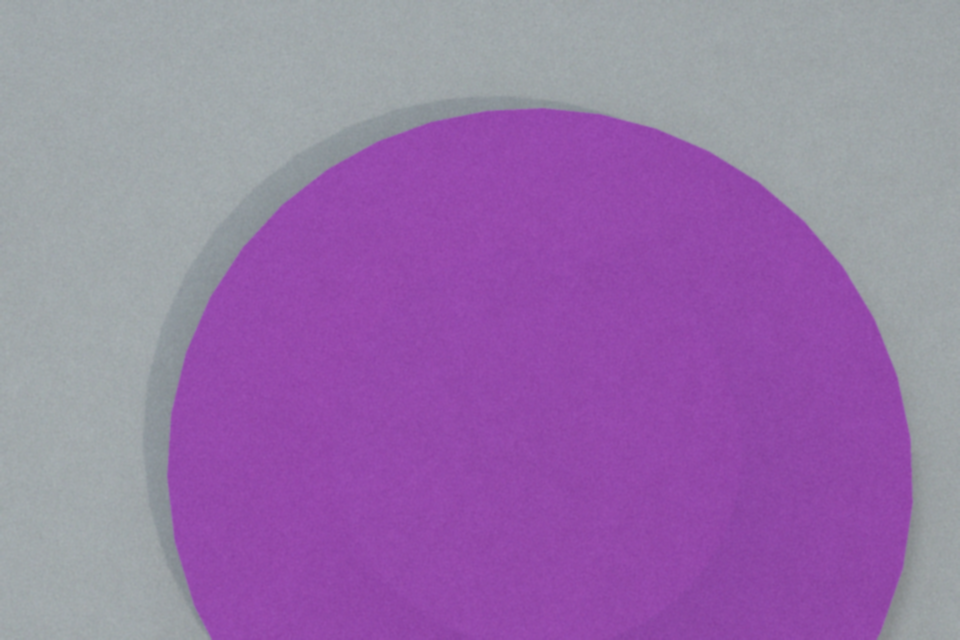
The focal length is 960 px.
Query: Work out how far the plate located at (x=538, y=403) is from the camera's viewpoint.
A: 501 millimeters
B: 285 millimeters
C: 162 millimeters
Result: B
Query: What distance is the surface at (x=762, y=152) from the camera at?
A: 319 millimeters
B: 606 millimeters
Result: A
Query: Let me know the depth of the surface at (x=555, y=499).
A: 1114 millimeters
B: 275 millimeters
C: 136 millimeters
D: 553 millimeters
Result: B
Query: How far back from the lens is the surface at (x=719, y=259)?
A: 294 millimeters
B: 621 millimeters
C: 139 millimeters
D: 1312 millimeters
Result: A
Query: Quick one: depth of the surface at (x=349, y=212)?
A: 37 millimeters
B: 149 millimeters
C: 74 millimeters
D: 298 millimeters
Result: D
